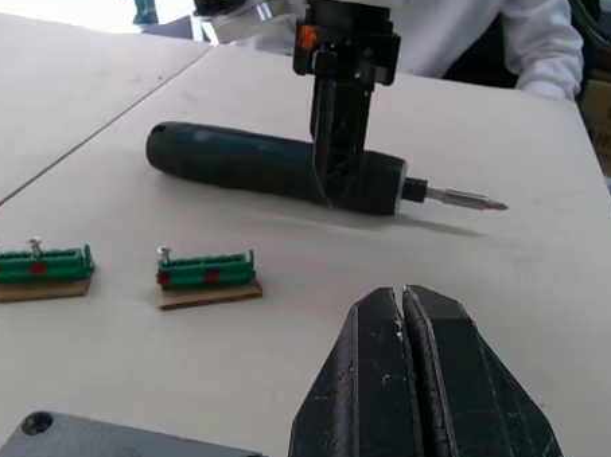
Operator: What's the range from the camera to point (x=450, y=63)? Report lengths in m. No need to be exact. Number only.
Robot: 0.85
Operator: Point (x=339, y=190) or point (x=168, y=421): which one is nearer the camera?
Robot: point (x=168, y=421)
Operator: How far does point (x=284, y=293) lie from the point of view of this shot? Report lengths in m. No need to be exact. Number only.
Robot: 0.28
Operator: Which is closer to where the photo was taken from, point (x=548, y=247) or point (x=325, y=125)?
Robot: point (x=325, y=125)
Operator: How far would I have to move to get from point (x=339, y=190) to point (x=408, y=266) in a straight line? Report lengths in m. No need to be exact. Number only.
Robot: 0.06
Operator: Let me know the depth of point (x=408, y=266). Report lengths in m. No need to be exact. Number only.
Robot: 0.31
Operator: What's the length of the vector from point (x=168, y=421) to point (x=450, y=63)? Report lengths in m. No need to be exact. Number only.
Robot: 0.77
